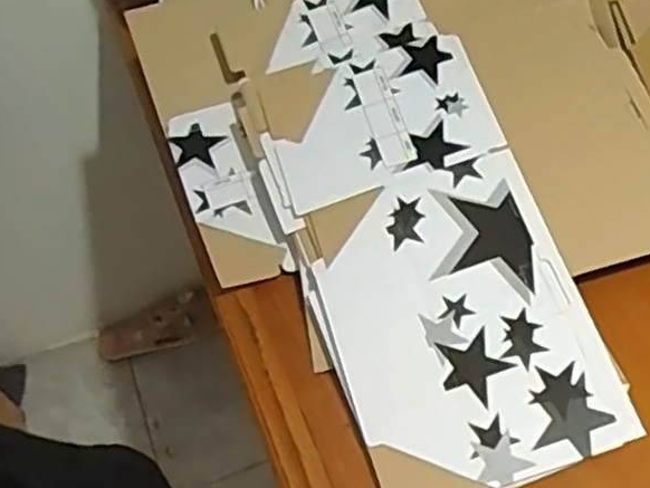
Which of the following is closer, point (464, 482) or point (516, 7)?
point (464, 482)

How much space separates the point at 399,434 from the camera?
609 millimetres

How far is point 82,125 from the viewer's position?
1.140m

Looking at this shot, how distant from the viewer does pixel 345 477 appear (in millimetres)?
609

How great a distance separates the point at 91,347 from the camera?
1523 millimetres

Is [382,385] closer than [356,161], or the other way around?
[382,385]

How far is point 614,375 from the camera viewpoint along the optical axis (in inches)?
23.74

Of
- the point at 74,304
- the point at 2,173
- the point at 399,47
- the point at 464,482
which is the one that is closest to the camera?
the point at 464,482

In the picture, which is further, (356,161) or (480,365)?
(356,161)

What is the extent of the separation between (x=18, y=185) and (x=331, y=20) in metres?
0.641

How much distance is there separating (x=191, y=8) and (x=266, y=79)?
127 millimetres

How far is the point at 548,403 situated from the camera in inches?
23.68

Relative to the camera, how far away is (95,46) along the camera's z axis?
3.446 ft

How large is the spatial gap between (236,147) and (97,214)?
0.568 meters

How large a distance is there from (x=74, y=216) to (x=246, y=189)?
610 mm

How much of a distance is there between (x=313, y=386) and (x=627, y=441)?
0.829 ft

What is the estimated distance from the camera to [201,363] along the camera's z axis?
1521 mm

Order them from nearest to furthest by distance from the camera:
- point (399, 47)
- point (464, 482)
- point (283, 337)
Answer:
point (464, 482), point (283, 337), point (399, 47)

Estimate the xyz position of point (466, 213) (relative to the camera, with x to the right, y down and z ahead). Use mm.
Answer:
(125, -27, 693)

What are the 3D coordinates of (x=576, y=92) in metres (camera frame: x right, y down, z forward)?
(0.237, -0.143, 0.740)

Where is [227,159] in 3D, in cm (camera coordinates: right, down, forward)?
(-9.6, -8.4, 78.4)

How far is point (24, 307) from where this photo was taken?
1.423 metres

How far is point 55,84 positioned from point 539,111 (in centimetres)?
66.7
